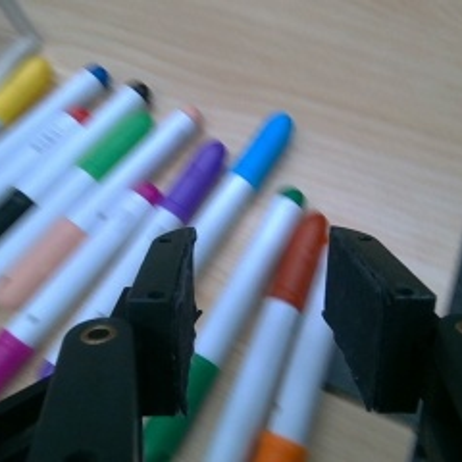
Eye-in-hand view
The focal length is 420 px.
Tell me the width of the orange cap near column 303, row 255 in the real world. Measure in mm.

Around 15 mm.

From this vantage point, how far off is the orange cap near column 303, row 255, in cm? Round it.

Around 19 cm.

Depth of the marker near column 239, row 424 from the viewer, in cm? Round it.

Around 16 cm.

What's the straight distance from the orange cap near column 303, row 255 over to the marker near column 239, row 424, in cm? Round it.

Around 8 cm.

